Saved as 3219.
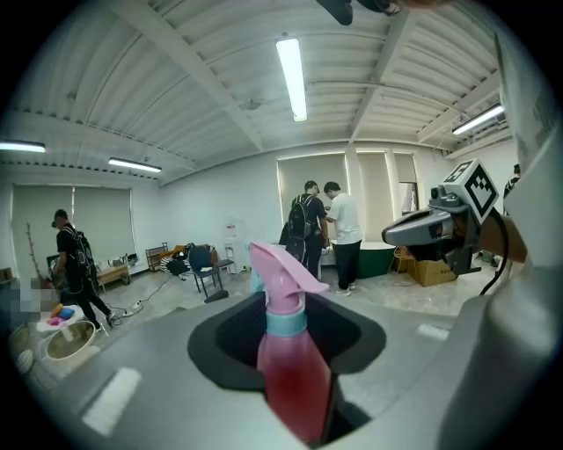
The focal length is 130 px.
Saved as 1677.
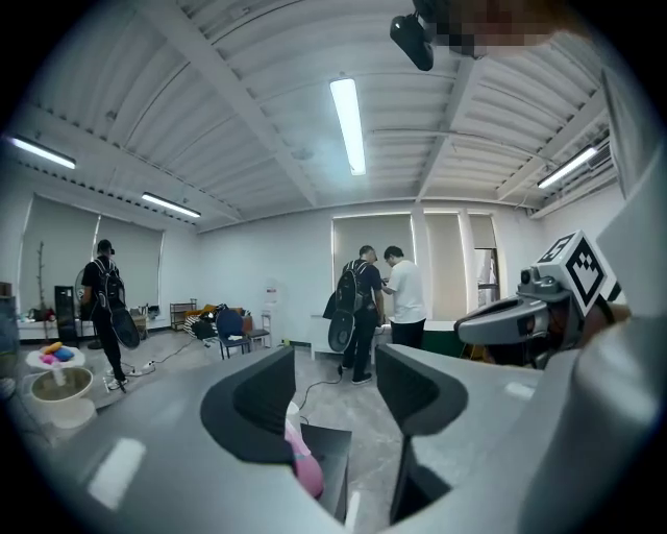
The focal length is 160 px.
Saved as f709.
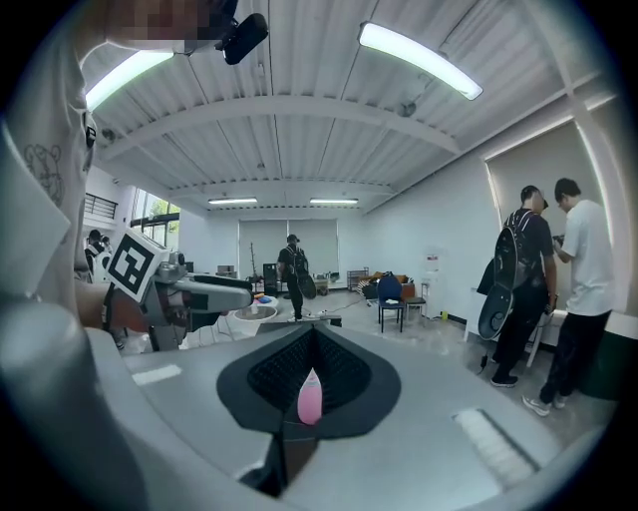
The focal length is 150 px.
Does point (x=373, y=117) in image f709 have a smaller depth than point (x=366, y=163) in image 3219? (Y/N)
Y

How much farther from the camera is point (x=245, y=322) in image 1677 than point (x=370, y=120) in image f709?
1.65 m

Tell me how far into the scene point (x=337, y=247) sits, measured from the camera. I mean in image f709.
4.94 m

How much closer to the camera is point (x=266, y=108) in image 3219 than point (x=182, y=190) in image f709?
1.06 m

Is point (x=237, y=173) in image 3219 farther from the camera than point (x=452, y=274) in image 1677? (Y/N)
Y

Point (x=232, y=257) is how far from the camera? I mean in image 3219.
2.64 m

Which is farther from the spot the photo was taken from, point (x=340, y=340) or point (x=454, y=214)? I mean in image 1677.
point (x=454, y=214)

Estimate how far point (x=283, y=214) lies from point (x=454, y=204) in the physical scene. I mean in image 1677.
3.45 m

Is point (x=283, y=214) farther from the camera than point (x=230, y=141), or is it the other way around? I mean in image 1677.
point (x=283, y=214)

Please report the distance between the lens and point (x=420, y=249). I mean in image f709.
2.82 m

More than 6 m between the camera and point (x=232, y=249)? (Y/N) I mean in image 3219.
N

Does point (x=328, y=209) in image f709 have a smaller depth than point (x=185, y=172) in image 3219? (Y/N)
N

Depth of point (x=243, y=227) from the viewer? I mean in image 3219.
3.03 m

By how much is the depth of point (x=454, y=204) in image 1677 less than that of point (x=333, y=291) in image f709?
2.35 m

